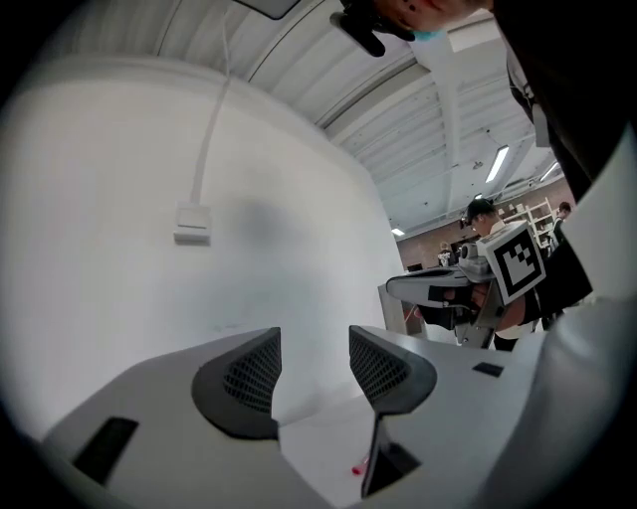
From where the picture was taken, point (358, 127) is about 1.09 meters away.
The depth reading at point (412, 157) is 1.78 meters.
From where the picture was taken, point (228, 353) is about 0.05 meters away.
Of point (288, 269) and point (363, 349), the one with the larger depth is point (288, 269).
